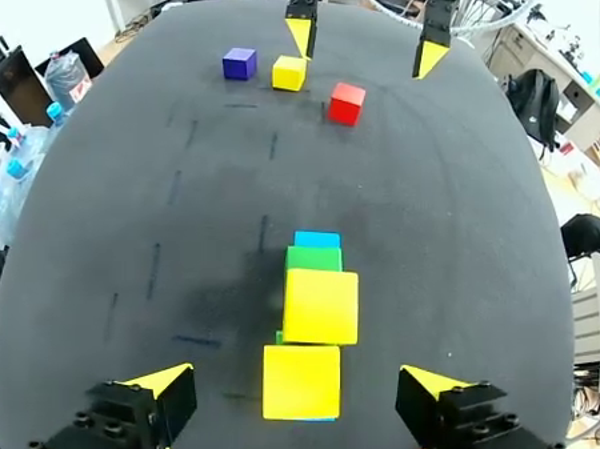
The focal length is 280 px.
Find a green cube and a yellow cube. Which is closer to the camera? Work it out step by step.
Green cube: pixel (302, 257), depth ≈ 15.0 cm
Yellow cube: pixel (302, 375), depth ≈ 10.5 cm
Depths: 10.5 < 15.0
Closer: yellow cube
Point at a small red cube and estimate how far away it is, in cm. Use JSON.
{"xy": [346, 100], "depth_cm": 23.1}
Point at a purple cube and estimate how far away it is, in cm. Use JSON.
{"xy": [239, 61], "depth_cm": 24.8}
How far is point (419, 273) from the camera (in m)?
0.216
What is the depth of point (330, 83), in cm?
28.0
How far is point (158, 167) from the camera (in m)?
0.230
